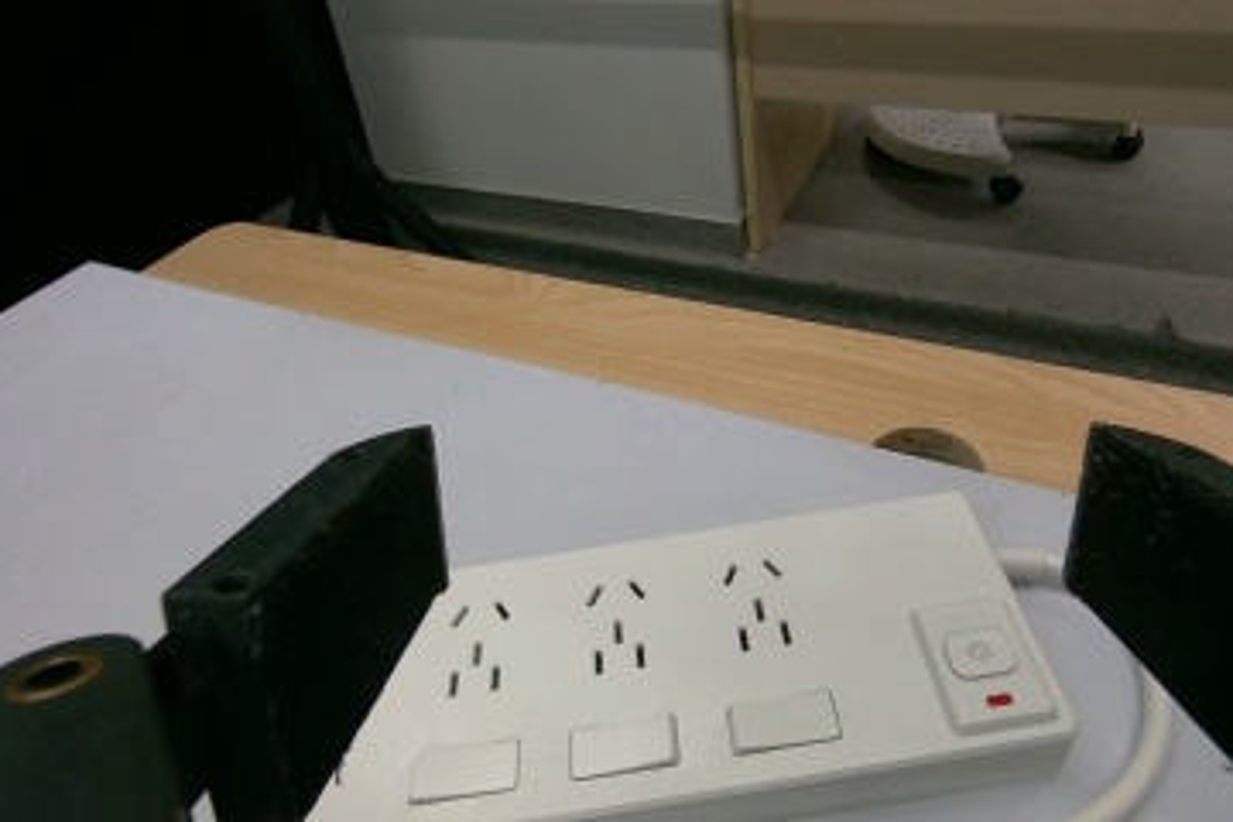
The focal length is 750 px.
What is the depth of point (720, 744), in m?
0.201
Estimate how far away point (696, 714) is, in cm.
20.8
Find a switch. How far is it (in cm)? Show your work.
Location: (789, 720)
Edges: (730, 731), (834, 713)
Span in pixels = √((834 - 730)² + (731 - 713)²) = 106 px
Real span ≈ 2.9 cm
Depth = focal length · real span / span in pixels = 750 · 2.9 / 106 = 20.5 cm
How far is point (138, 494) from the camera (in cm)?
33.3
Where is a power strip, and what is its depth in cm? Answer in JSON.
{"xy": [768, 669], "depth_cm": 21.5}
